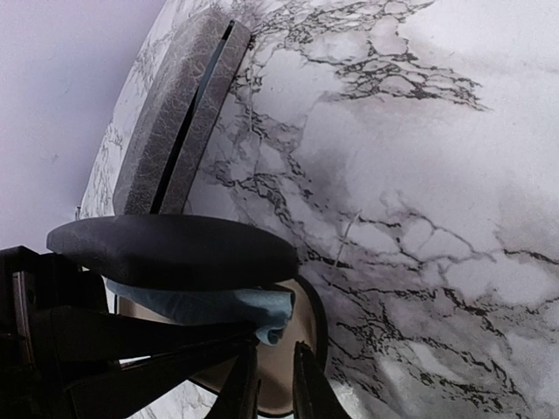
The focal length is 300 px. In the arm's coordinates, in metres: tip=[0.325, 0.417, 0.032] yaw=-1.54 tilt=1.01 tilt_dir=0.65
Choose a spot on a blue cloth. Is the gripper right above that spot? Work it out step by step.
Blue cloth: pixel (268, 309)
Spot straight below the gripper: (313, 351)
Offset right in the picture ≈ -0.013 m
Offset up in the picture ≈ 0.017 m
Picture right, in the arm's axes = (cos(yaw), sin(yaw)) = (cos(-1.54), sin(-1.54)) = (0.031, -1.000)
Picture up, in the arm's axes = (-sin(yaw), cos(yaw)) = (1.000, 0.031)
Move = offset right × picture right + offset up × picture up = -0.013 × (0.031, -1.000) + 0.017 × (1.000, 0.031) = (0.017, 0.014) m
New position = tip + move = (0.325, 0.417) + (0.017, 0.014) = (0.342, 0.431) m
Distance to move = √(0.017² + 0.014²) = 0.022 m
Lined up (within 0.02 m)? 0.022 ≥ 0.02, so no
